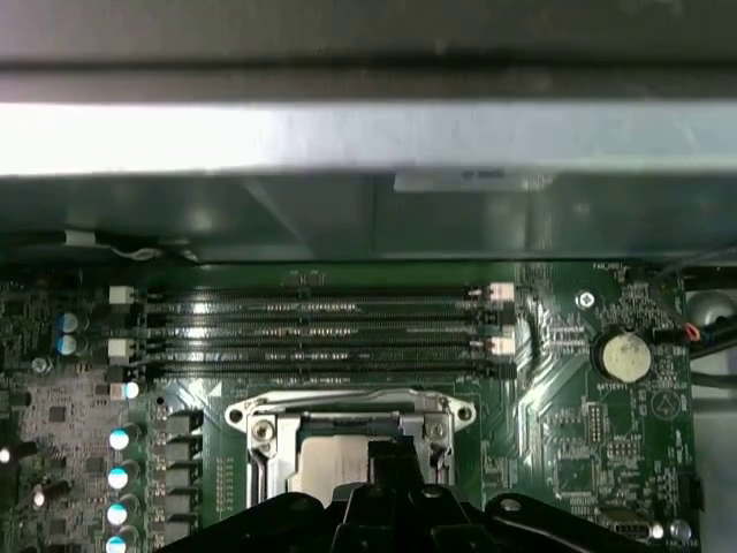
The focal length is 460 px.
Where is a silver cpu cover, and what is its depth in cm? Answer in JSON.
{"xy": [347, 413], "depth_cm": 18.3}
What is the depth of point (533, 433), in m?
0.188
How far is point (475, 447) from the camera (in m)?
0.187
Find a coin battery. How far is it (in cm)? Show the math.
Location: (624, 356)
Endpoints: (596, 339), (647, 373)
Span in the image = √((647 − 596)² + (373 − 339)²) = 61 px
Physical span ≈ 2.4 cm
Distance = focal length × physical span / span in the image = 460 × 2.4 / 61 = 18.1 cm
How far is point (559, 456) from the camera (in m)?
0.187
